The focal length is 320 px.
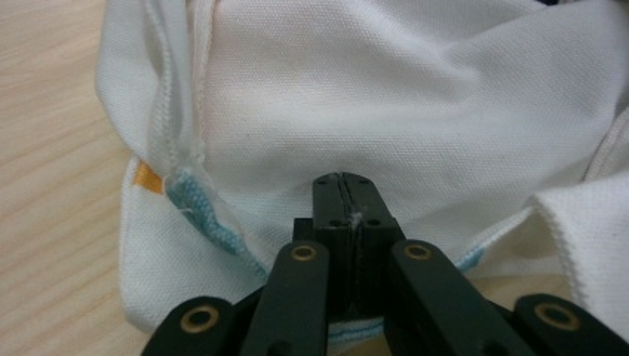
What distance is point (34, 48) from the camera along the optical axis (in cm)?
16.2

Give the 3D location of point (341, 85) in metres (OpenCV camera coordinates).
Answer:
(0.010, -0.034, 0.118)

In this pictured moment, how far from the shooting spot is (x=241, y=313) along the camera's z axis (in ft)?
0.199

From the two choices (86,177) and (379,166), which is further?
(86,177)

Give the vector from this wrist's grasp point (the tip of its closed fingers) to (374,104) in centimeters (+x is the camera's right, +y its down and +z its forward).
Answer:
(1.2, -3.4, 0.4)

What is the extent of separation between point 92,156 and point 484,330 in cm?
14.4

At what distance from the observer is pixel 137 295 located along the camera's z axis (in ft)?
0.256

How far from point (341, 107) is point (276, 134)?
0.032 m

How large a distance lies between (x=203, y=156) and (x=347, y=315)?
0.063 metres

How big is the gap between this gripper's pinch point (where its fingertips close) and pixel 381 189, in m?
0.019

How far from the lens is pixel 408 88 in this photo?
0.116m

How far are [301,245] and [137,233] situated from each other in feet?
0.157

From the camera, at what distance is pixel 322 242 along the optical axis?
76 millimetres

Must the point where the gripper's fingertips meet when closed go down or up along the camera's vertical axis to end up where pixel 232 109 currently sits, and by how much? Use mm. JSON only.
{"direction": "up", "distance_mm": 29}

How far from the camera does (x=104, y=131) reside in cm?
13.6

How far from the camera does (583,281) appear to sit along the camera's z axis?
7.7 cm

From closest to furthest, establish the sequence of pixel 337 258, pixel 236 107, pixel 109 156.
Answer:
pixel 337 258, pixel 236 107, pixel 109 156

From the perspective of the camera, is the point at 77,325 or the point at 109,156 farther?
the point at 109,156

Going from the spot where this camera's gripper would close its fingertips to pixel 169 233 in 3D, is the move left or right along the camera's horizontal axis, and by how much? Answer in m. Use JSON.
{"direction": "left", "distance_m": 0.050}

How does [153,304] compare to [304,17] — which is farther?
[304,17]

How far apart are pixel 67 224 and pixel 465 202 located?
0.135 metres

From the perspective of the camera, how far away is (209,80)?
9.9 cm

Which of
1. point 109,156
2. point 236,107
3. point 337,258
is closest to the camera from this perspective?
point 337,258

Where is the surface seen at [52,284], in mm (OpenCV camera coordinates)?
(-85, 34, 103)

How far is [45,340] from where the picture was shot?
0.310ft

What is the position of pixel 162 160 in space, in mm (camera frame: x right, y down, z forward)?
(-44, -5, 93)
